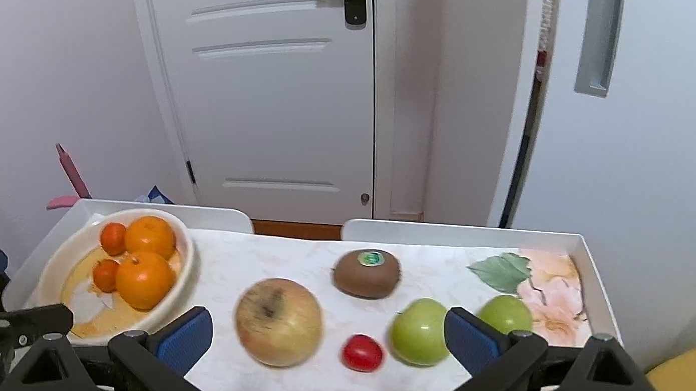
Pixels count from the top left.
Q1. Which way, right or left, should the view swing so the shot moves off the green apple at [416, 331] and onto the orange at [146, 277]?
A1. left

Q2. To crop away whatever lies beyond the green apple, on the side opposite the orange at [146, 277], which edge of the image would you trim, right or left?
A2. right

